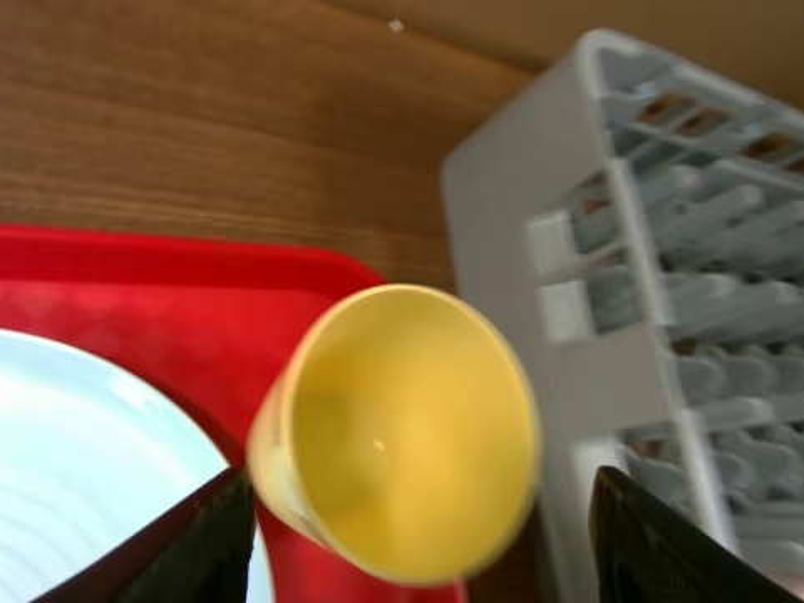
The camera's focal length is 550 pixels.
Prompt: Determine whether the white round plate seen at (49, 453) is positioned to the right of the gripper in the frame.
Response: Nope.

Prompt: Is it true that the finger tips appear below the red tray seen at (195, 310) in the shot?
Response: Yep.

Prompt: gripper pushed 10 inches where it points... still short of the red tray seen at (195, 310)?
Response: Nope.

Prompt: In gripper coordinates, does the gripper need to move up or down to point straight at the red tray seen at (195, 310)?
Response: down

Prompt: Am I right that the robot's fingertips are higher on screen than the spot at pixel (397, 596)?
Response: Yep.

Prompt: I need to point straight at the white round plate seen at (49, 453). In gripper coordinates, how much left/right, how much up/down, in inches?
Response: left: 4.5 and down: 1.6

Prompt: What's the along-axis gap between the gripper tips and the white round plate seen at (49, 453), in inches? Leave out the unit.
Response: 2.2

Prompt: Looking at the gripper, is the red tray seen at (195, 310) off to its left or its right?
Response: left

